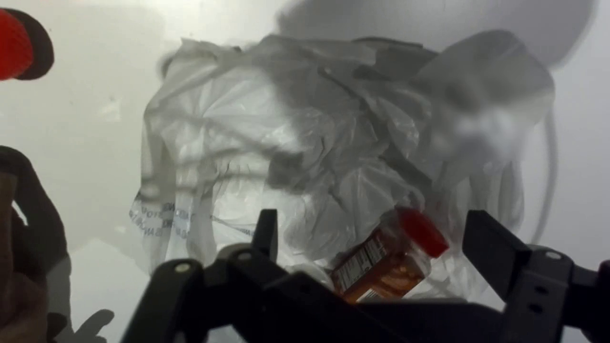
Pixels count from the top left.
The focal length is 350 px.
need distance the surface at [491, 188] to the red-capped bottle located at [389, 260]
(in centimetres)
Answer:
9.4cm.
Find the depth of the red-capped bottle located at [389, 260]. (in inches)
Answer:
11.1in.
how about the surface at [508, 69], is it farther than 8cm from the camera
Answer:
Yes.
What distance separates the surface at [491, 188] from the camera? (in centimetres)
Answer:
25.9cm.
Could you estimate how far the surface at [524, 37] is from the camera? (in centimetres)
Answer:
25.9cm.
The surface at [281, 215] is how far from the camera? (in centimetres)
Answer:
29.2cm.
